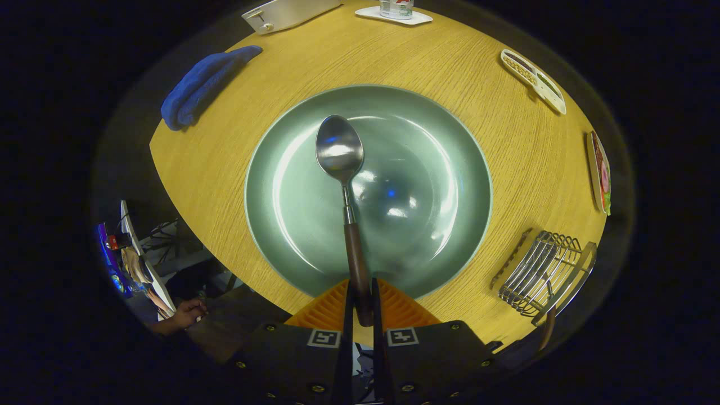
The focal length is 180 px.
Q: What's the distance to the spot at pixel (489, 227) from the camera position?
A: 15.4 centimeters.
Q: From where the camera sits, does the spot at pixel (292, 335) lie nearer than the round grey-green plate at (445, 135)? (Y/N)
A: Y.
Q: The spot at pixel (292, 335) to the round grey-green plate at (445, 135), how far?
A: Approximately 18.8 centimeters.
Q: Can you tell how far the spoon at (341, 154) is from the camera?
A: 14.2 centimeters from the camera.
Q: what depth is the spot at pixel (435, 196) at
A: Maybe 14.8 centimeters.
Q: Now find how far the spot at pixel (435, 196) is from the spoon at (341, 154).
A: I get 8.7 centimeters.
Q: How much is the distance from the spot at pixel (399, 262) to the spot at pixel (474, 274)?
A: Roughly 9.0 centimeters.
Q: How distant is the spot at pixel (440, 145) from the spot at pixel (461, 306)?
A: I'd say 20.1 centimeters.
